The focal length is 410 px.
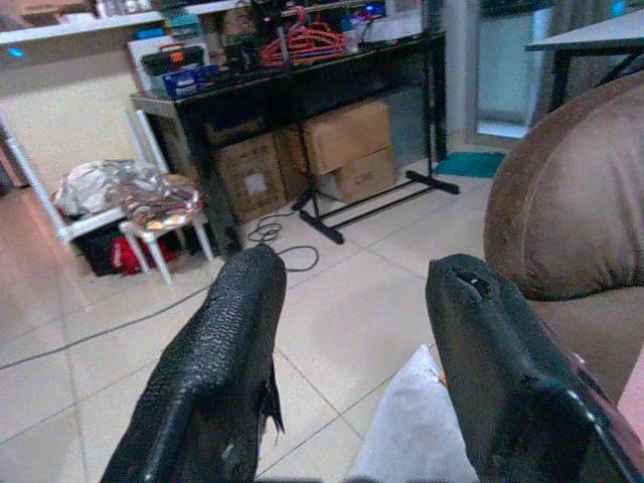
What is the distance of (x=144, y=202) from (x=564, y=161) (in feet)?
4.501

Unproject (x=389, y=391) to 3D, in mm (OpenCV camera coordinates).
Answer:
(105, 257, 700)

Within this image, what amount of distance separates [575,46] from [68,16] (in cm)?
192.4

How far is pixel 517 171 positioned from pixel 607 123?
0.155m

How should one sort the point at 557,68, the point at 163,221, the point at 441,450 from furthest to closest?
the point at 163,221 → the point at 557,68 → the point at 441,450

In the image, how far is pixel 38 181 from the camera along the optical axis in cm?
161.0

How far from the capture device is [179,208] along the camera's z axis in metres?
1.568

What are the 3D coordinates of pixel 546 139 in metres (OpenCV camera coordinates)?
(0.359, -0.169, 0.670)

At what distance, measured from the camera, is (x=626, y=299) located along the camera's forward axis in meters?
0.674

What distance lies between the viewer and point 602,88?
0.706 meters

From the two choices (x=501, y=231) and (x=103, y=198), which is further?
(x=103, y=198)

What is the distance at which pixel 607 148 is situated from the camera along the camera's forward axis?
2.119 feet

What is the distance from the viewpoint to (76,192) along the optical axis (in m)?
1.720

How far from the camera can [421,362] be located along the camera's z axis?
70.6 centimetres

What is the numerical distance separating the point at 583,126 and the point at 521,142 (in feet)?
0.300

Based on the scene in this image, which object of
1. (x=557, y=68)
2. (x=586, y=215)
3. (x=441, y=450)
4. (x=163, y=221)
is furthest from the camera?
(x=163, y=221)

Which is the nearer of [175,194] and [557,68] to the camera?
[557,68]

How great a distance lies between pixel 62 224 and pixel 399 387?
5.176 ft

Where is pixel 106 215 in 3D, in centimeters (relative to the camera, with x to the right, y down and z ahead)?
(-94.4, -11.1, 172.7)

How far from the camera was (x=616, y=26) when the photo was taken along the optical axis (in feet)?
3.432

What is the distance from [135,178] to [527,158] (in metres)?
1.328

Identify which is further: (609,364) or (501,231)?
(501,231)

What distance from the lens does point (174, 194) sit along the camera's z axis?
1553 millimetres
